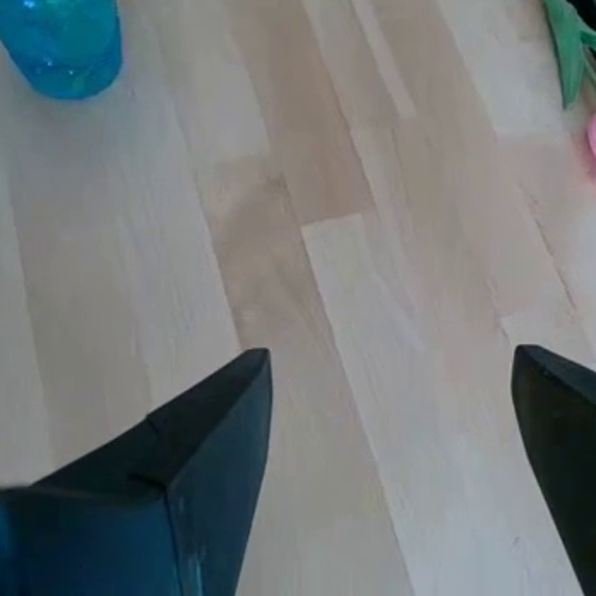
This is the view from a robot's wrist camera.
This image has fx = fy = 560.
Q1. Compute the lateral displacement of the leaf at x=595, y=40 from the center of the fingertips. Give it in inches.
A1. 6.5 inches right

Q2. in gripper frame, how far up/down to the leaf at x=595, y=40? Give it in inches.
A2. 3.2 inches up

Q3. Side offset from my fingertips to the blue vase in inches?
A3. 5.4 inches left

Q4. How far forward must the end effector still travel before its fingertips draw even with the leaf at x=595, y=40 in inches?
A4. 12.3 inches

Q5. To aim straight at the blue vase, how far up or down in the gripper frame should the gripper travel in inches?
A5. 3.2 inches up

